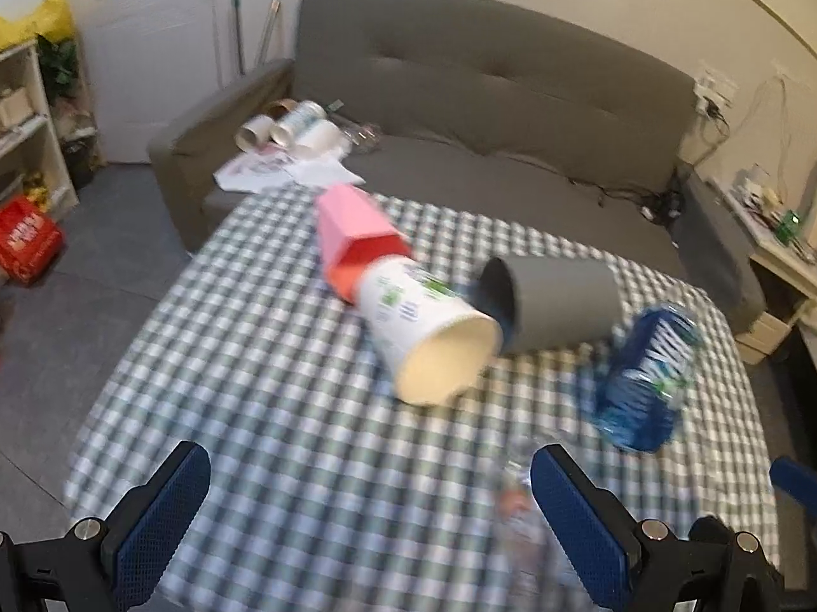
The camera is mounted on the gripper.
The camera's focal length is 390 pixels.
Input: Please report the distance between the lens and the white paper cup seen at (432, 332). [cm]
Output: around 20.5 cm
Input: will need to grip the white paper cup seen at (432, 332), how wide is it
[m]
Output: around 0.059 m
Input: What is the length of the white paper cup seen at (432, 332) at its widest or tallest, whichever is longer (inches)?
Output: around 3.9 in
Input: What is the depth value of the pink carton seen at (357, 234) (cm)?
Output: around 26.3 cm
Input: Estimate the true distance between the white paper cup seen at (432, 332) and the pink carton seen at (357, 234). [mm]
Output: around 99 mm
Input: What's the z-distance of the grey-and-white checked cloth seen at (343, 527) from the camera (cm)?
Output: around 19.8 cm
